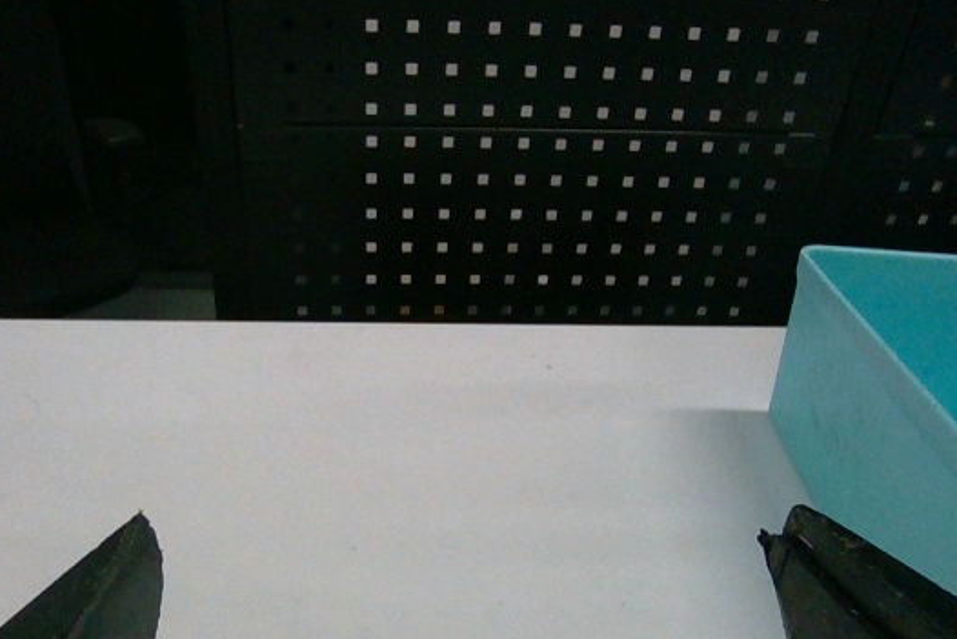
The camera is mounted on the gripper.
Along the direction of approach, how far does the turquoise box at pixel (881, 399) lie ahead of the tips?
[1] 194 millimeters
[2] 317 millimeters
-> [1]
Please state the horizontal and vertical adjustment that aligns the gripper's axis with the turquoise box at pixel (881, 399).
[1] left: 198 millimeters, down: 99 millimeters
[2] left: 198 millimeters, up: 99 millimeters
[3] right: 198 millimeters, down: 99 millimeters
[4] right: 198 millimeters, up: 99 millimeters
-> [3]
